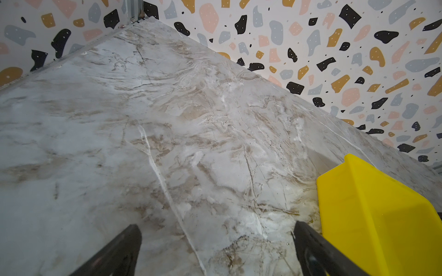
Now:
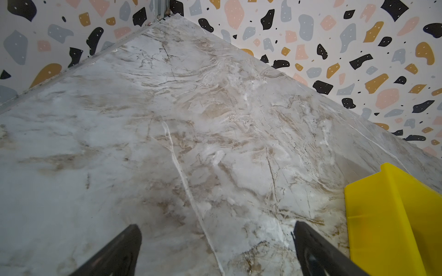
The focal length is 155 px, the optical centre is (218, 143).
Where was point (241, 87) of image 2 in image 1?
[218, 90]
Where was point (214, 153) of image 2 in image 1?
[193, 154]
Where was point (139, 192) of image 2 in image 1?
[115, 198]
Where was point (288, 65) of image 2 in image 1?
[263, 67]
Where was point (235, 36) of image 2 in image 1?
[211, 40]
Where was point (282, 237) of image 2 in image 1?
[261, 230]
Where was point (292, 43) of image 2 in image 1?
[265, 47]
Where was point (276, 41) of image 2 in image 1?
[250, 45]
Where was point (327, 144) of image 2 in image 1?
[300, 140]
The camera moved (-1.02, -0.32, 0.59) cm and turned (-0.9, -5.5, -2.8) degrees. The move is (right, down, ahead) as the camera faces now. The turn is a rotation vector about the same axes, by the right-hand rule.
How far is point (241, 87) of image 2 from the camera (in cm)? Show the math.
Match in image 1: (218, 90)
Lens distortion: small
With the camera's turn undone = (218, 90) rotated by (0.9, 5.5, 2.8) degrees = (236, 87)
Disparity in x = 236 - 241 = -5 px, too small to triangulate
Depth ≈ 34.2 cm
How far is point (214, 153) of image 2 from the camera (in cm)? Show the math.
Match in image 1: (193, 154)
Lens distortion: small
With the camera's turn undone = (193, 154) rotated by (0.9, 5.5, 2.8) degrees = (208, 151)
Disparity in x = 208 - 214 = -6 px, too small to triangulate
Depth ≈ 23.6 cm
